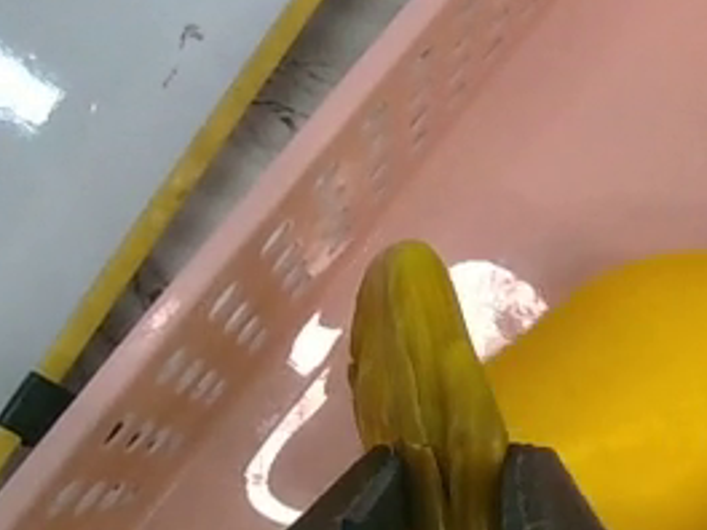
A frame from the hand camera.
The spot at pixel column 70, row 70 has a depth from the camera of 23.2 centimeters.
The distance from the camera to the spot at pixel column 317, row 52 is 28.1 centimeters.
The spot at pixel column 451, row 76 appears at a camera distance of 23.7 centimeters.
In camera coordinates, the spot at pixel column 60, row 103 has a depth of 23.2 centimeters.
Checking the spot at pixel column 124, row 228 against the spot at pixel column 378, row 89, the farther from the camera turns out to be the spot at pixel column 124, row 228.
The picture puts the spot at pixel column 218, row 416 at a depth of 25.6 centimeters.
